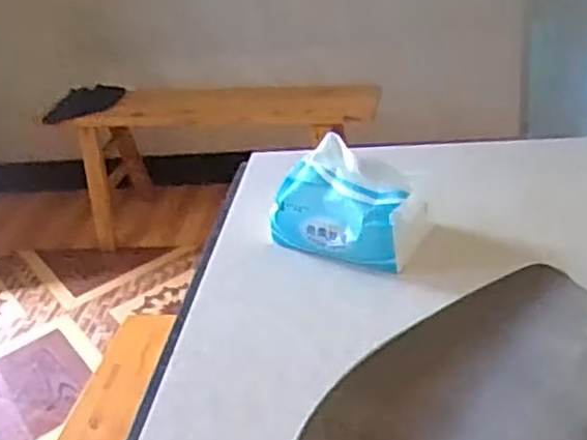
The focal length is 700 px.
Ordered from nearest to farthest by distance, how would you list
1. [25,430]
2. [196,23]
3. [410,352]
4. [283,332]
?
[410,352] < [283,332] < [25,430] < [196,23]

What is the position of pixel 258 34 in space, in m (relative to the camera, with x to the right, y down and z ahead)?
(-0.099, -0.529, 2.014)

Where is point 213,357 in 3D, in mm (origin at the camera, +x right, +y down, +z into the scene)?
(-63, 110, 571)

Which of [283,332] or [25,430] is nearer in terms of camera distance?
[283,332]

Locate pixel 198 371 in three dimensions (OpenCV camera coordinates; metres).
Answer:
(-0.075, 0.119, 0.564)

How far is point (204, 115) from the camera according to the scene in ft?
5.569

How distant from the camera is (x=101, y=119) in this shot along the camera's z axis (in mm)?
1753

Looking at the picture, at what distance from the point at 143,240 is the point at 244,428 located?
1.427 m

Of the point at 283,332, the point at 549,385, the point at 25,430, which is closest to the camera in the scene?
the point at 549,385

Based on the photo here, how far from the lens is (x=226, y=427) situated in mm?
517

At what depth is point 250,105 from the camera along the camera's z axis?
1.663 metres

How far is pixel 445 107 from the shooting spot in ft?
6.459

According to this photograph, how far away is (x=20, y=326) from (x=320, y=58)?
106.3 centimetres

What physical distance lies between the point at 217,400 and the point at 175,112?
1257 mm

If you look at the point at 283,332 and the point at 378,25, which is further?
the point at 378,25

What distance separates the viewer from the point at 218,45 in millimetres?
2028

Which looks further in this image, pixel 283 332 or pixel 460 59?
pixel 460 59

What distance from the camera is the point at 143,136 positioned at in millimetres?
1822

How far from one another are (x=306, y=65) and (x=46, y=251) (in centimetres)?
87.0

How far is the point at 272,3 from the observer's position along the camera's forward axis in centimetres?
197.4

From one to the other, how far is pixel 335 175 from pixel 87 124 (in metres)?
1.226

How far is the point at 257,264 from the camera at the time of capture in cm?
66.7

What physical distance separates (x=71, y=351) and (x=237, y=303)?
1116mm
